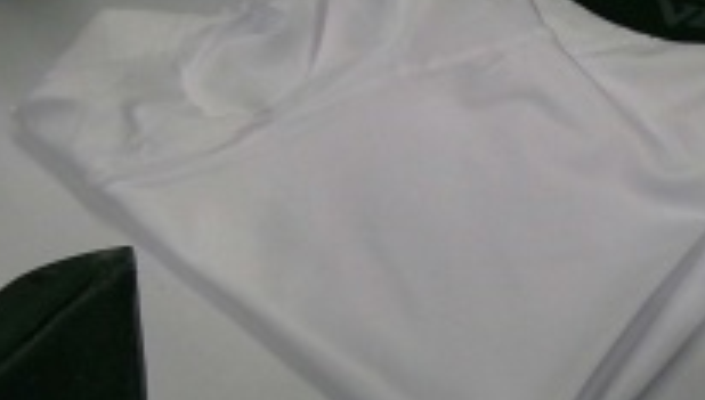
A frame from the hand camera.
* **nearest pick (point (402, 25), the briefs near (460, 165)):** The briefs near (460, 165).
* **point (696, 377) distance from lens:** 0.195m.
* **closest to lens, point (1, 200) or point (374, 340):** Point (374, 340).
